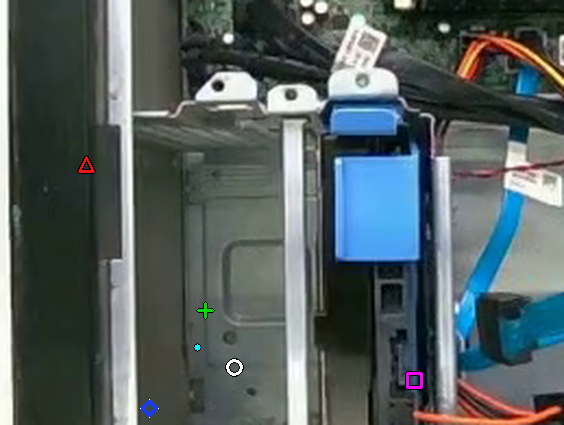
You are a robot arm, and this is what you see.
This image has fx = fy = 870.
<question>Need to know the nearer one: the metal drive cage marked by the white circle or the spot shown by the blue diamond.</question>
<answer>the spot shown by the blue diamond</answer>
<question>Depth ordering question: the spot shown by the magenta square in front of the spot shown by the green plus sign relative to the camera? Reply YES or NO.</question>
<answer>YES</answer>
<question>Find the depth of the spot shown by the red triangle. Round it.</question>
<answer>Its depth is about 21 centimeters.</answer>
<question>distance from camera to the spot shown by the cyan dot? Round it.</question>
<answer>It's about 38 centimeters away.</answer>
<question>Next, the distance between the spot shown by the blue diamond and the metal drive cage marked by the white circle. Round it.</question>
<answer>About 9 centimeters.</answer>
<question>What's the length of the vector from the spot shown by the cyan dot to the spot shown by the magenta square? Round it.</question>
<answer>Roughly 17 centimeters in a straight line.</answer>
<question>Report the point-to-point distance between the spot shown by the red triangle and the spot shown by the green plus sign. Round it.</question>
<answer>That's roughly 18 centimeters.</answer>
